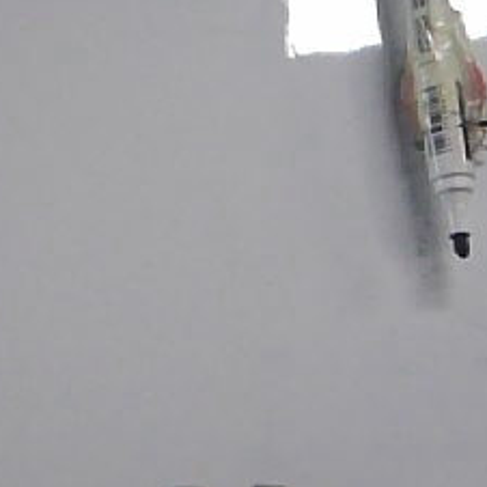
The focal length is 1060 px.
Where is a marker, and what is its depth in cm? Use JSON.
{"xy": [449, 80], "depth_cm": 34.3}
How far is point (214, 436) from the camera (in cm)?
32.8
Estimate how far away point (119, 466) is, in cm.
32.4
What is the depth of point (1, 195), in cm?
35.2
